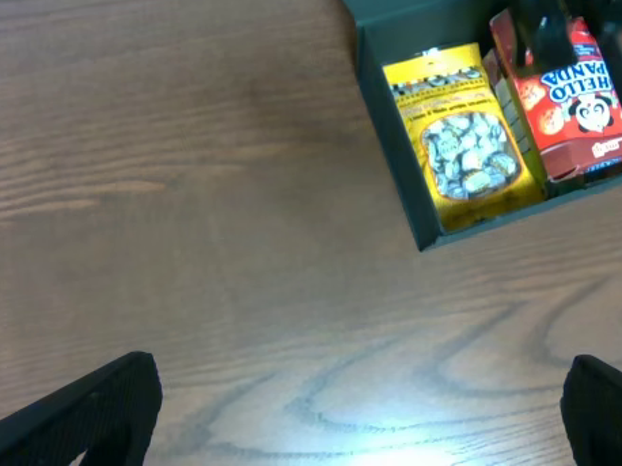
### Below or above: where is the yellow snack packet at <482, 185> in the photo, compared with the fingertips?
Above.

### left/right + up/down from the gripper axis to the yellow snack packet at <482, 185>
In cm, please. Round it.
Right: 11 centimeters and down: 6 centimeters.

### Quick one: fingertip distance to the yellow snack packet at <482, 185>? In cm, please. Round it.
31 centimeters.

